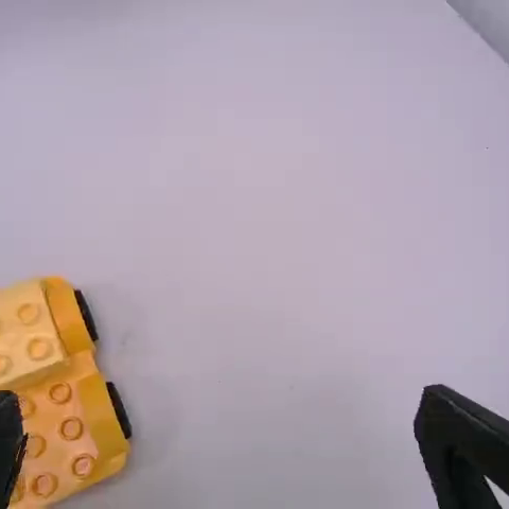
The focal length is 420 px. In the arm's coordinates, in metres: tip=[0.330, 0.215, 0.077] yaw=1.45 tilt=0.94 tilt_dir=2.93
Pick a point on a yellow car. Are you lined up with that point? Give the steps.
Yellow car: at (22, 338)
Where the gripper would land, going straight down: (190, 445)
Gap right in the image: about -0.072 m
Gap up in the image: about 0.037 m
Image right, in the arm's axes = (cos(yaw), sin(yaw)) = (cos(1.45), sin(1.45)) = (0.121, 0.993)
Image up, in the arm's axes = (-sin(yaw), cos(yaw)) = (-0.993, 0.121)
Move = gap right * image right + gap up * image up = -0.072 * (0.121, 0.993) + 0.037 * (-0.993, 0.121) = (-0.045, -0.067) m
New position = tip + move = (0.330, 0.215) + (-0.045, -0.067) = (0.285, 0.148) m
Distance to move = sqrt((-0.045)^2 + (-0.067)^2) = 0.081 m
Lined up (within 0.02 m)? 0.081 >= 0.02, so no
